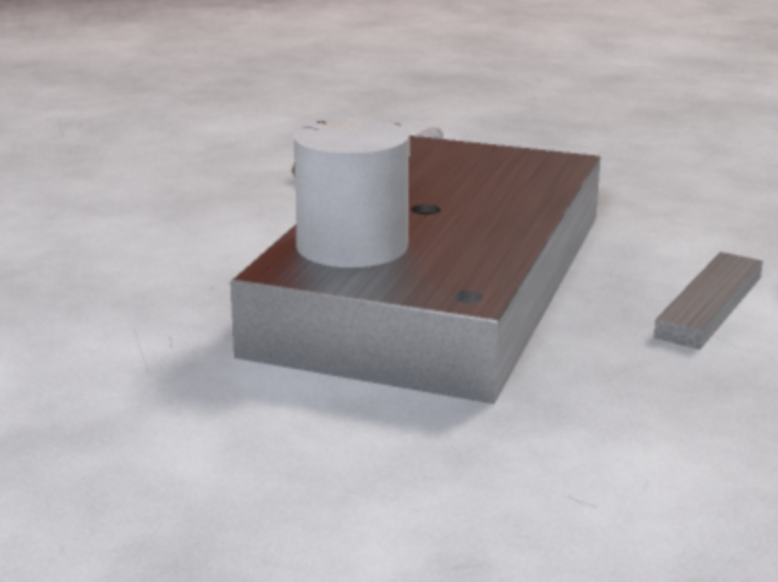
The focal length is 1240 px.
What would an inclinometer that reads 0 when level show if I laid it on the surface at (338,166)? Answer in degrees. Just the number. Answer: 90
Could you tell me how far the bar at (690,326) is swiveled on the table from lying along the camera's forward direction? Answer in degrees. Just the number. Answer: 31
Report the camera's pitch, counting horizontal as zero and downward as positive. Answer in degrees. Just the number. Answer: 25
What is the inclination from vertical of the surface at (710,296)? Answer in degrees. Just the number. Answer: 90
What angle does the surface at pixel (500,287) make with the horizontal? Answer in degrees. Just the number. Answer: 0
